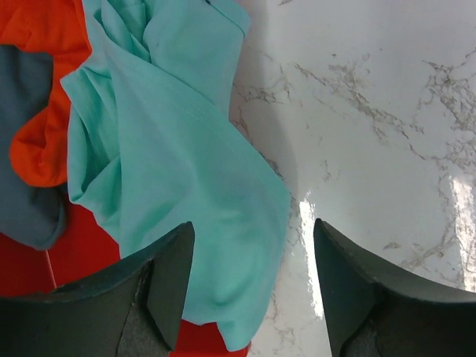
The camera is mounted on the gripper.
> If the camera wanted to lean toward the cloth at (49, 27), which way would it lean, left or right?
left
> Would the cloth at (49, 27) be cut away before the middle if you cropped the photo bit by bit from its left side?
yes
